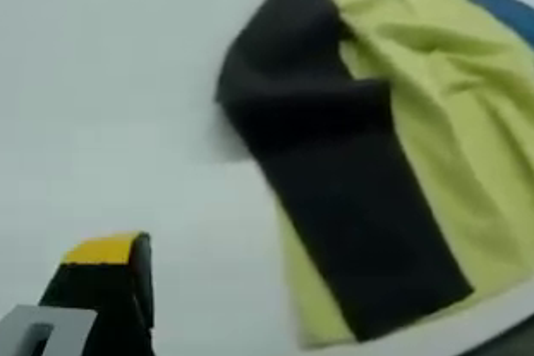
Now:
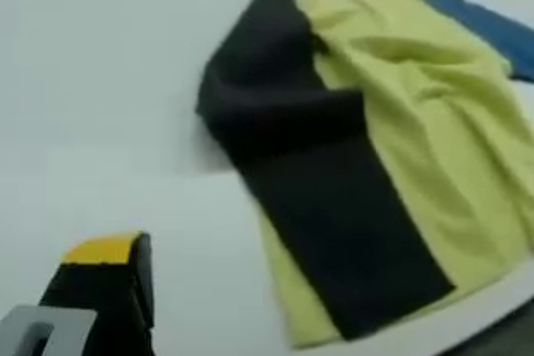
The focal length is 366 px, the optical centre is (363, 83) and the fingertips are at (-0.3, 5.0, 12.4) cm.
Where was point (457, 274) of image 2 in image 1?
[477, 277]
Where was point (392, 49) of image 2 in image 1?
[420, 38]
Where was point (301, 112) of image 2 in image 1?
[324, 102]
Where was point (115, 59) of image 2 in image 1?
[134, 44]
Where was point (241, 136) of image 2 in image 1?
[261, 126]
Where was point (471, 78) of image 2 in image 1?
[499, 71]
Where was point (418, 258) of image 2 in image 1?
[438, 259]
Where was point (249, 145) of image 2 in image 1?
[270, 135]
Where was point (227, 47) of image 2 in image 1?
[250, 32]
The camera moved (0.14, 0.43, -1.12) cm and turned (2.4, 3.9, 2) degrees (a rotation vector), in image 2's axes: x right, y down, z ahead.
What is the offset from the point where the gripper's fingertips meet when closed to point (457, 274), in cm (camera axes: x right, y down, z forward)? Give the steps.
Match in image 1: (477, 277)
Lens distortion: too large to triangulate
Depth ≈ 23.3 cm
Right of the camera ≈ 6.8 cm
Down from the camera ≈ 13.9 cm
Offset = (right, down, depth) - fingertips = (6.8, 13.9, 23.3) - (-0.3, 5.0, 12.4) = (7.1, 8.9, 10.9) cm
Between the fingers? no
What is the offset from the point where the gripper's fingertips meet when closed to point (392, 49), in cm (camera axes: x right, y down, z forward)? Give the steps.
Match in image 1: (420, 38)
Lens distortion: small
Corrected for the turn = (420, 38) rotated by (-2.4, -3.9, -2) degrees = (393, 52)
Shift in y = 52 - 49 = 3 px, too small to triangulate
Depth ≈ 35.5 cm
Right of the camera = (x - centre x) × depth / focal length = (392 - 363) × 35.5 / 366 = 2.8 cm
Down from the camera = (y - centre y) × depth / focal length = (49 - 83) × 35.5 / 366 = -3.3 cm
Offset = (right, down, depth) - fingertips = (2.8, -3.3, 35.5) - (-0.3, 5.0, 12.4) = (3.1, -8.3, 23.1) cm
Between the fingers? no
